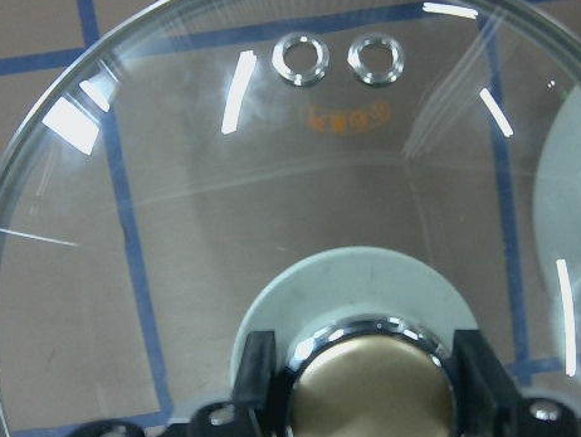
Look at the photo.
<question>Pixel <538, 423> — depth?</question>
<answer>103 mm, roughly.</answer>
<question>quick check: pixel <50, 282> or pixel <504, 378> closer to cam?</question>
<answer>Pixel <504, 378>, it seems.</answer>
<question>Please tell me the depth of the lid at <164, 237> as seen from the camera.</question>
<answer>388 mm, roughly.</answer>
